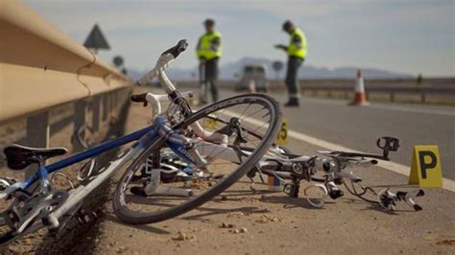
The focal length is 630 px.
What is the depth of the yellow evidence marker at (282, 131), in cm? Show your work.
Opposite edges: (285, 119), (281, 144)
True size across the line of sight: about 20.4 cm
Apparent size = sqrt((285 - 281)^2 + (144 - 119)^2) = 25 px
Distance from the camera = focal length * true size / apparent size = 630 * 20.4 / 25 = 514.1 cm
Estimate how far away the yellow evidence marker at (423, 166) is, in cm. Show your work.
Opposite edges: (425, 144), (425, 188)
True size across the line of sight: about 25.8 cm
Apparent size = 188 - 144 = 44 px
Distance from the camera = focal length * true size / apparent size = 630 * 25.8 / 44 = 369.4 cm
